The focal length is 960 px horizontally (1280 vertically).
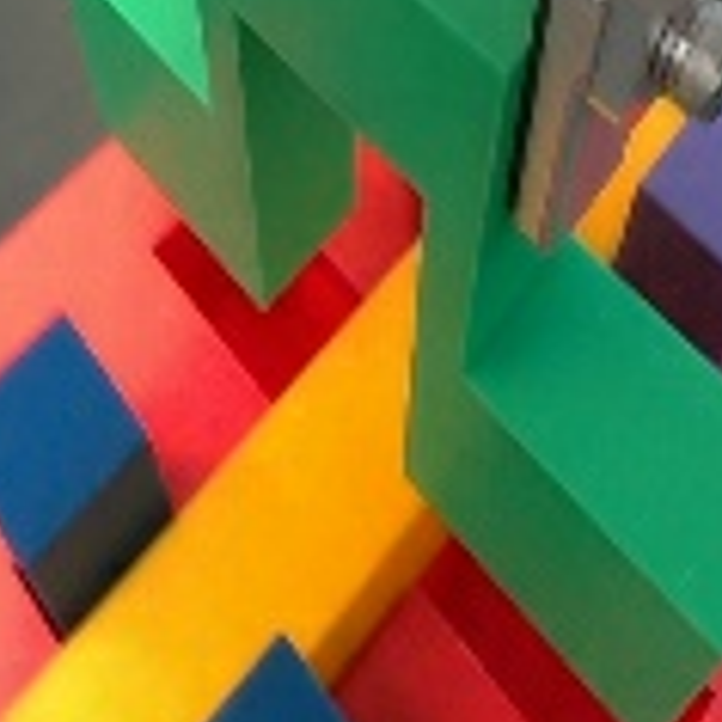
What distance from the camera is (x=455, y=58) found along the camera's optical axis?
118 mm

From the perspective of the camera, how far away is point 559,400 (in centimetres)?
16.1

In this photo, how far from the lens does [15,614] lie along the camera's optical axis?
233 millimetres

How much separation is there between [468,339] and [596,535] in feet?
0.100

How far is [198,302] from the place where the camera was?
29.9cm

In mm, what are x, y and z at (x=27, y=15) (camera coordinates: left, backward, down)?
(135, -373, -105)

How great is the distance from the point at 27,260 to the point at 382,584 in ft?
0.415

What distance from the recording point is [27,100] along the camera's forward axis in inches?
14.03

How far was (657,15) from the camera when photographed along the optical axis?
0.338 feet

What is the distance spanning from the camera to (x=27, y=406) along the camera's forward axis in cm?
19.2

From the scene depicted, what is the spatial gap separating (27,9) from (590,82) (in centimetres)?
32.0

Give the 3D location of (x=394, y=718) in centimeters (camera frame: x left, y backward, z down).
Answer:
(-0.7, -22.4, 6.0)

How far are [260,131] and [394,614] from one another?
0.319 ft

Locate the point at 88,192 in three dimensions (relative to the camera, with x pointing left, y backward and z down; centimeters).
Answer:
(8.0, -27.6, -3.7)

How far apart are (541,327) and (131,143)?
11.2 centimetres

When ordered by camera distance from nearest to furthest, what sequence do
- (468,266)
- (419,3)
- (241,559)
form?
(419,3) → (468,266) → (241,559)

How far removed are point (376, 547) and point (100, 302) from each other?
102 millimetres

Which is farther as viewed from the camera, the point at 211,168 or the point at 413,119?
the point at 211,168

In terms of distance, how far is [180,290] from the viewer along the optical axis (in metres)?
0.265

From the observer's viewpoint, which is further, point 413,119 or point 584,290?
point 584,290

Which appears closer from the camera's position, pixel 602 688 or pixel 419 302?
pixel 419 302

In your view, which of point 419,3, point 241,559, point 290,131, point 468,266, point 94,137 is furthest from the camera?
point 94,137

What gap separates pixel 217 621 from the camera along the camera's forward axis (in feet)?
0.669
